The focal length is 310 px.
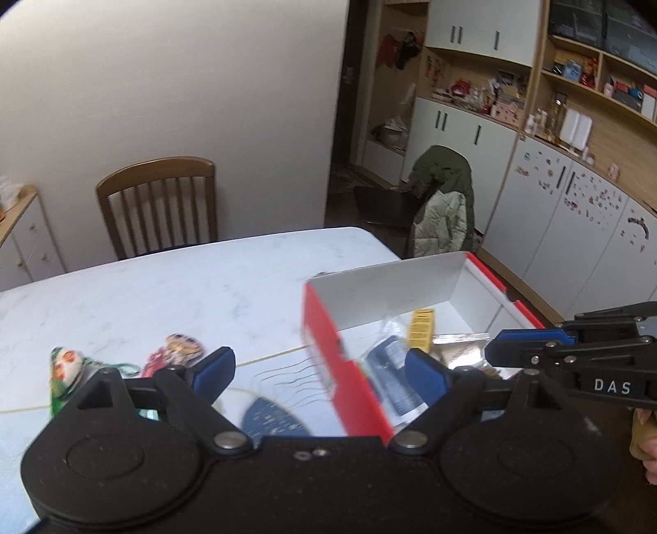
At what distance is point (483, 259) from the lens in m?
2.011

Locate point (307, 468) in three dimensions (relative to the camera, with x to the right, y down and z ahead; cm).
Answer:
(-0.3, 3.6, 5.1)

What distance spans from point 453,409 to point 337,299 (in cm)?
33.0

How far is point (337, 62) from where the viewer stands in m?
1.030

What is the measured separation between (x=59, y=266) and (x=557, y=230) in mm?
2551

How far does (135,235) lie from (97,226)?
0.653 ft

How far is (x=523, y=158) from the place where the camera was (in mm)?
1490

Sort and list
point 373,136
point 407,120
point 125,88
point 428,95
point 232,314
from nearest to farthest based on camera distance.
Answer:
point 232,314, point 125,88, point 428,95, point 407,120, point 373,136

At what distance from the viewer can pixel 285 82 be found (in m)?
1.011

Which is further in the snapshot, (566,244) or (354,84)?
(354,84)

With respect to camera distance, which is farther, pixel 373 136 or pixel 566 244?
pixel 373 136

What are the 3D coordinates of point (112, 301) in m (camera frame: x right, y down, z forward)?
(-0.360, 0.036, 0.435)

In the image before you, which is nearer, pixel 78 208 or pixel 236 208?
pixel 78 208

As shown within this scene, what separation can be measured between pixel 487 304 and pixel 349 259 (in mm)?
272

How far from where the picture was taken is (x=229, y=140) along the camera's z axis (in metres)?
1.068

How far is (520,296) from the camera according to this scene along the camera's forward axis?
5.644 ft

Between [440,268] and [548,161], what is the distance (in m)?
1.601

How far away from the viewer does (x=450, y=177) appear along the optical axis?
123.0 cm

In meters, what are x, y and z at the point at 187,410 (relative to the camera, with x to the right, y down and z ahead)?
(-0.035, 0.034, 0.069)

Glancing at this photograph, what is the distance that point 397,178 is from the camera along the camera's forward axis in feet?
8.638

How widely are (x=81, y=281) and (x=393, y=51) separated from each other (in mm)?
3132

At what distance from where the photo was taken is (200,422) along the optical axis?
65 millimetres

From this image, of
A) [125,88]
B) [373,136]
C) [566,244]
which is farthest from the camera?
[373,136]
